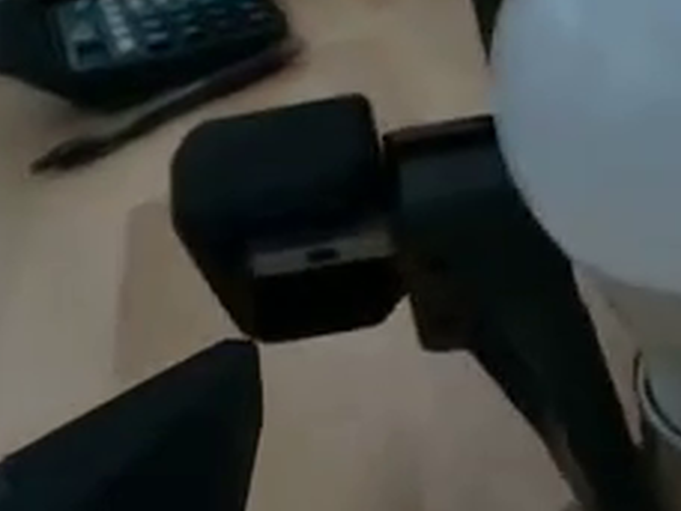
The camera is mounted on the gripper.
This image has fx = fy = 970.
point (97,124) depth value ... 0.489 meters
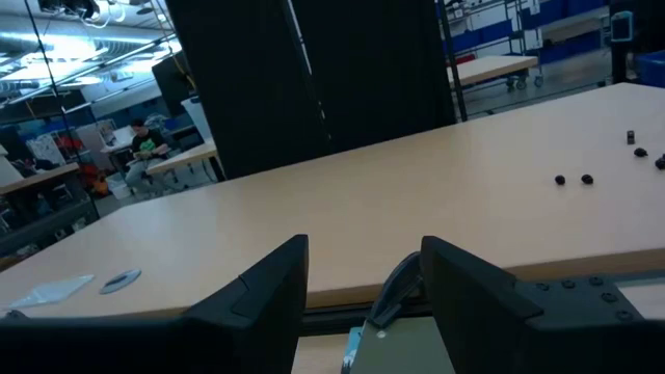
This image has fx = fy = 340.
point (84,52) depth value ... 5.012 meters
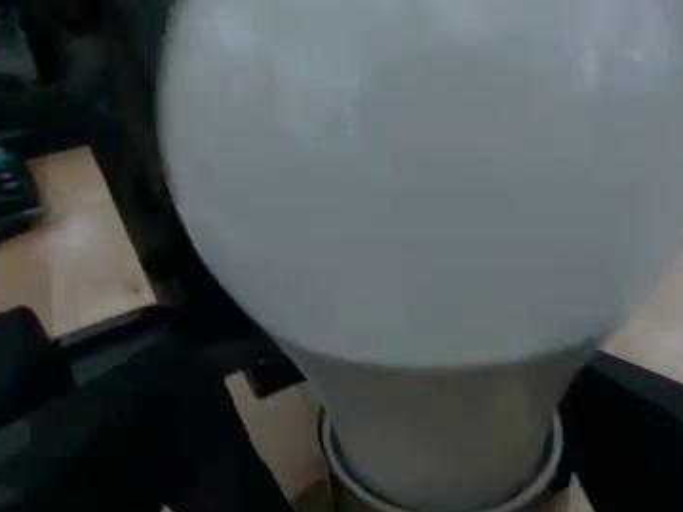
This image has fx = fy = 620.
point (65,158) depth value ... 0.453 meters
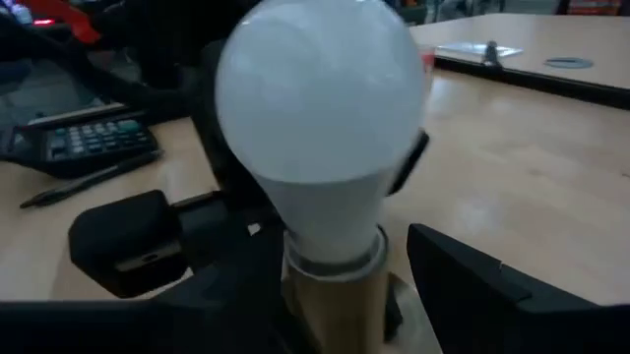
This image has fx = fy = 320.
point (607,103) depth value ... 0.398 meters
